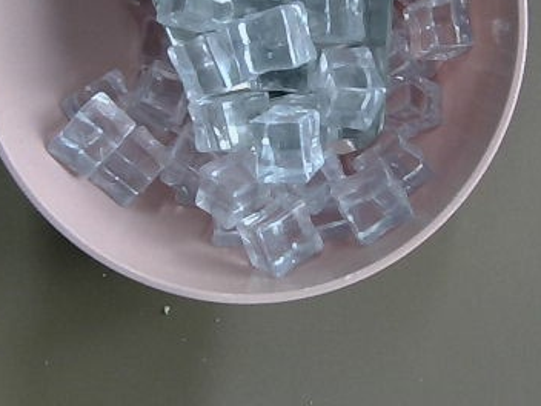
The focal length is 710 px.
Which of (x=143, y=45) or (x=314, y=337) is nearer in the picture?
(x=143, y=45)

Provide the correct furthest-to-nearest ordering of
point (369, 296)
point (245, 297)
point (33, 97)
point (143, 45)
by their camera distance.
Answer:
1. point (369, 296)
2. point (143, 45)
3. point (33, 97)
4. point (245, 297)

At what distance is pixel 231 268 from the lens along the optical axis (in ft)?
0.936

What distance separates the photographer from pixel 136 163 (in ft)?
0.978

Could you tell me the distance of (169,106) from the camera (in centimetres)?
29.9

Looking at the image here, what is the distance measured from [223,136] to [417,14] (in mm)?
98

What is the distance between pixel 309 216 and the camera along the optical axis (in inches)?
10.91

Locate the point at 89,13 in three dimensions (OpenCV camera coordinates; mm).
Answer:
(-80, -84, 315)

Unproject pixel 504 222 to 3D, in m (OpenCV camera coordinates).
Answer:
(0.115, 0.010, 0.344)

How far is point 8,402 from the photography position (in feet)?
1.219

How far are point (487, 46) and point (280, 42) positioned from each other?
0.085 m

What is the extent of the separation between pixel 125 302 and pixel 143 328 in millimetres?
16

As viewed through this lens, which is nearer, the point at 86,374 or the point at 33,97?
the point at 33,97

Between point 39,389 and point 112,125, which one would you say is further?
point 39,389

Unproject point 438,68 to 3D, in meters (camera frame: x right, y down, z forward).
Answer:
(0.073, -0.058, 0.299)

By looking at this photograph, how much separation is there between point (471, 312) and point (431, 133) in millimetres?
102

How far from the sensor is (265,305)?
0.358m

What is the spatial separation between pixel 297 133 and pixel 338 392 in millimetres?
157

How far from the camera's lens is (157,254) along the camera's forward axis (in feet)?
0.929

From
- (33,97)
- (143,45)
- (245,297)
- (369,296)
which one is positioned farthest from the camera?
(369,296)

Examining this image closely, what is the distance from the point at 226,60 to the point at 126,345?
169 millimetres

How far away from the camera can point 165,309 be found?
361mm

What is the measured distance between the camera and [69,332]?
366 mm
